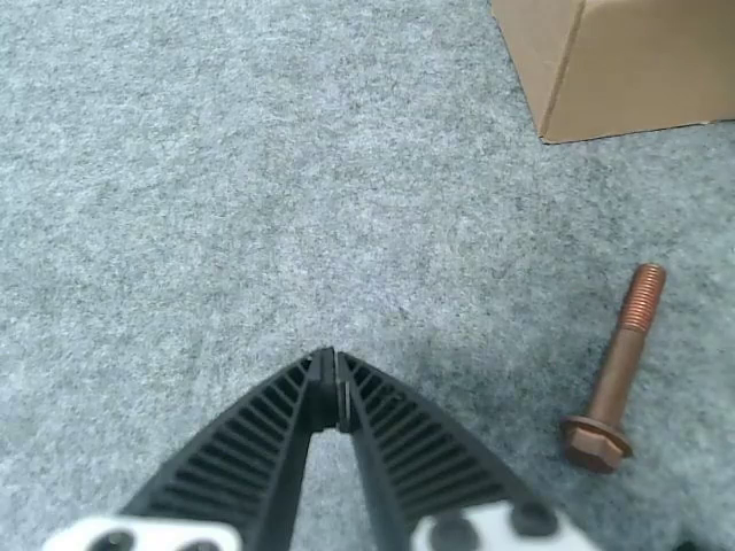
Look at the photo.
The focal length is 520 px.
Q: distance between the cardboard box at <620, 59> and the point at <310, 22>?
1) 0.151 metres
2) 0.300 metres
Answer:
1) 0.151 metres
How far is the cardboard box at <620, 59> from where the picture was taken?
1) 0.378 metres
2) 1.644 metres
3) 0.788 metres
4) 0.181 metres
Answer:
4) 0.181 metres
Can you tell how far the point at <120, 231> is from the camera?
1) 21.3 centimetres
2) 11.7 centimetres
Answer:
1) 21.3 centimetres
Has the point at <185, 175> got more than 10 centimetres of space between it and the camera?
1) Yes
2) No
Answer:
1) Yes
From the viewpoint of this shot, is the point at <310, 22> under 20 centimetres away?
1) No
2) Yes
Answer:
1) No
